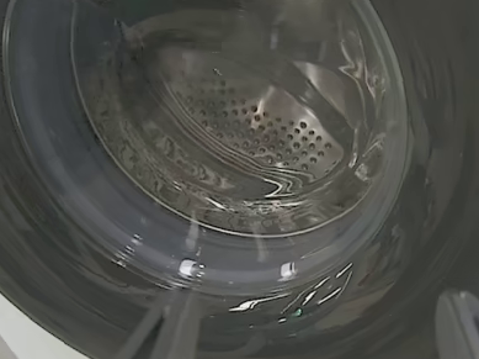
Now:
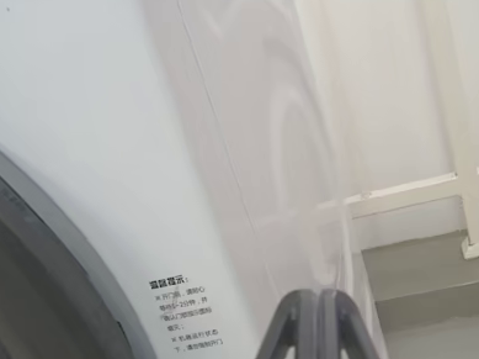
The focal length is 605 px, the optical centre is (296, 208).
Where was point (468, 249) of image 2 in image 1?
out of view
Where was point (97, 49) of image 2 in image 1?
out of view
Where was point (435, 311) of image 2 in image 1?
out of view
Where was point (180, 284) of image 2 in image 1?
out of view
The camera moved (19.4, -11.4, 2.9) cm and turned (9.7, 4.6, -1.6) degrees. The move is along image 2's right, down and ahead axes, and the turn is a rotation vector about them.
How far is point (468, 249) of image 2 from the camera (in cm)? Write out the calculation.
Match in image 1: out of view, so can't triangulate
Depth ≈ 110.3 cm
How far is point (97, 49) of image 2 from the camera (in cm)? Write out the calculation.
Match in image 1: out of view, so can't triangulate
Depth ≈ 26.8 cm
